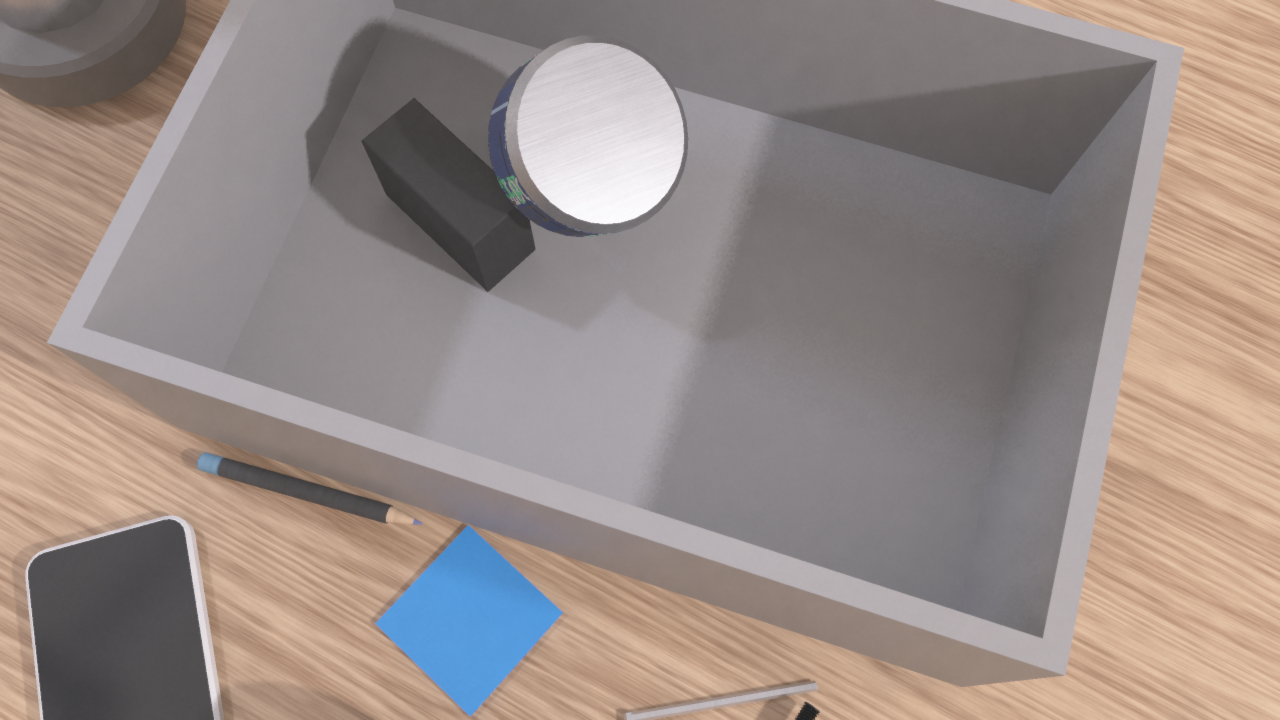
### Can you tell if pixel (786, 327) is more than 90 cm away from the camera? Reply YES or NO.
NO

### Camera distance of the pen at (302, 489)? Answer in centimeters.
49.1 cm.

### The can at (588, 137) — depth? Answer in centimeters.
Somewhere near 45.8 cm.

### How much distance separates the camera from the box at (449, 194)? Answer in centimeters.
About 48.5 cm from the camera.

